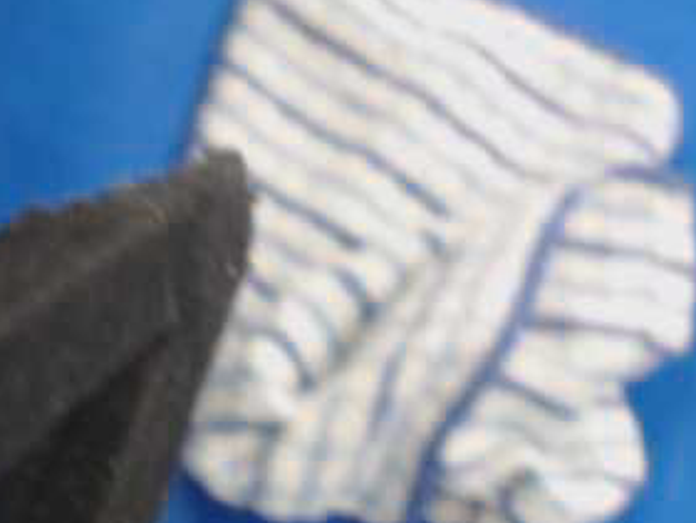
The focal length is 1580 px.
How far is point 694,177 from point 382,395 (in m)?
0.128

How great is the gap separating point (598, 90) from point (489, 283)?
0.285 ft

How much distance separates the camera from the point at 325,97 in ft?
1.730

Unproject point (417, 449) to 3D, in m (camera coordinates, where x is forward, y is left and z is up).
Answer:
(0.452, -0.020, -0.053)

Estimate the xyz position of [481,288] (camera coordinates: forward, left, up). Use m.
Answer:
(0.482, -0.041, -0.008)

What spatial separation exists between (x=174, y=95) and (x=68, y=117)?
0.115 ft

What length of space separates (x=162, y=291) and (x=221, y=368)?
33.4 centimetres

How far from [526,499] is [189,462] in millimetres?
97

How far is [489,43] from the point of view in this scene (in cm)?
53.8

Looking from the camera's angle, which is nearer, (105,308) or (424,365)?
(105,308)

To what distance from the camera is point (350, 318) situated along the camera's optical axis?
0.485 m

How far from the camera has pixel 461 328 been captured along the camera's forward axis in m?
0.474

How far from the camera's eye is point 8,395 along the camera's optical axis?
4.42 inches

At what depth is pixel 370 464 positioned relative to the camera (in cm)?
45.3

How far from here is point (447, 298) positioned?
0.482 meters

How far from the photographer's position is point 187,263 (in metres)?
0.148

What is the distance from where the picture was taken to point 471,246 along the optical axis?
0.494m

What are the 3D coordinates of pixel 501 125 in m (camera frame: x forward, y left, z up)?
(0.520, -0.051, 0.045)

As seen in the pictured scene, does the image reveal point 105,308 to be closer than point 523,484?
Yes

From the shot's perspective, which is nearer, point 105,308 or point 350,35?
point 105,308
